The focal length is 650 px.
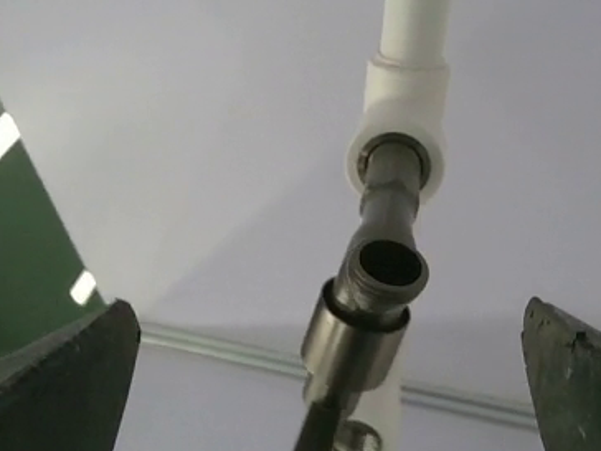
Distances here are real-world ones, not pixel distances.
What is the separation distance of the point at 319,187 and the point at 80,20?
0.998 ft

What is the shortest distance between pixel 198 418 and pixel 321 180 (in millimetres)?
501

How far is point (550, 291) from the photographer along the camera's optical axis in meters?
0.772

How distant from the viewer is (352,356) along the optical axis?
0.192m

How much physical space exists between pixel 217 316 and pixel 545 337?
0.923m

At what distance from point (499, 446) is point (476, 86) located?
638 millimetres

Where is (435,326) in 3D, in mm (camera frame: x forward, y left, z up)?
(901, -190, -142)

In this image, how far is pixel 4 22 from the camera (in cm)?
70.8

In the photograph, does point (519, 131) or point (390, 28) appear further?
point (519, 131)

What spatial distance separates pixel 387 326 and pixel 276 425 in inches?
34.86

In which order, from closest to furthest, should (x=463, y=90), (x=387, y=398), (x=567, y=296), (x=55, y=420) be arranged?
1. (x=55, y=420)
2. (x=387, y=398)
3. (x=463, y=90)
4. (x=567, y=296)

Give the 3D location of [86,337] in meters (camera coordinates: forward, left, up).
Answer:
(0.122, 0.039, -0.021)

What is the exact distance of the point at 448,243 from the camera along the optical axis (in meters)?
0.765

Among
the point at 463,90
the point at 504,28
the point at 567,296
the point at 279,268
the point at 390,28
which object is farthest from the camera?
the point at 279,268

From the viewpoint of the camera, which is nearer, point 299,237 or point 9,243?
point 299,237

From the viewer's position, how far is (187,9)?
621 mm

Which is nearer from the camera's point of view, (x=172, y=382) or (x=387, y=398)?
(x=387, y=398)

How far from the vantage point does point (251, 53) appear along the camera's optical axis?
2.089ft

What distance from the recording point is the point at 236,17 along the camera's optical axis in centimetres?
61.2

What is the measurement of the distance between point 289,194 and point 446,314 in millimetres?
284

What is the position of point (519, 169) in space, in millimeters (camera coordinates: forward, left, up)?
(649, -225, 58)

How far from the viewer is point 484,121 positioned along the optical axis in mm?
619

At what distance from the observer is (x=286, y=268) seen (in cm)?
87.7
